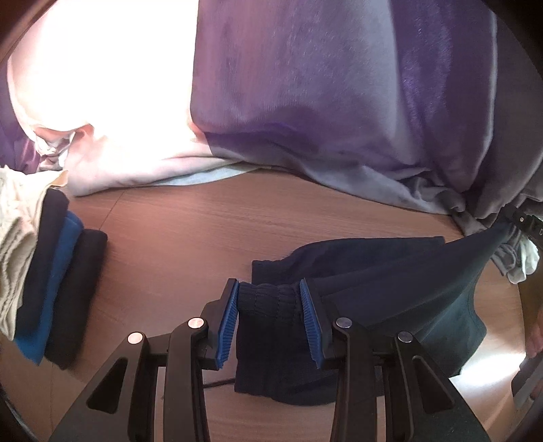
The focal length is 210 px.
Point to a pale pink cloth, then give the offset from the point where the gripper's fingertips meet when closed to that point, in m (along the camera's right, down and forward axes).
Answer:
(111, 102), offset (-0.234, -0.223, 0.066)

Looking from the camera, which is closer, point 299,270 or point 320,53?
point 320,53

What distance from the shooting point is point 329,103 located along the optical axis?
18.8cm

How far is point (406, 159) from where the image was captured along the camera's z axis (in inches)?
11.48

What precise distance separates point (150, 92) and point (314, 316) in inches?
12.87

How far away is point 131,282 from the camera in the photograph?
0.204 m

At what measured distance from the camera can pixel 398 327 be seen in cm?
12.0

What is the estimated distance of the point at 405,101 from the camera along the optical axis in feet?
0.708

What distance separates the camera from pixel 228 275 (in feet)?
0.731

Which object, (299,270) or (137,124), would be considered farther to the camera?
(137,124)

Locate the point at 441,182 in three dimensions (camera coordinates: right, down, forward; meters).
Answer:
(0.326, -0.089, 0.289)

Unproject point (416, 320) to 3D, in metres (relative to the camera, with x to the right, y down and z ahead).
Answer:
(0.112, 0.069, 0.119)

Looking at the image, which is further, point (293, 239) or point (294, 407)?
point (293, 239)

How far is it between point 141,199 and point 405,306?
1.158 ft

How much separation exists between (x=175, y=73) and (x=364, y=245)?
0.341m

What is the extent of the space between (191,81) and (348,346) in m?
0.327

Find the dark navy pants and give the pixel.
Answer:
(390, 272)

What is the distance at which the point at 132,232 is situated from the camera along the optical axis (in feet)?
0.799

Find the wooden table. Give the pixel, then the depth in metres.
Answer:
(189,217), 0.265 metres

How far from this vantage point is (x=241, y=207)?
281mm
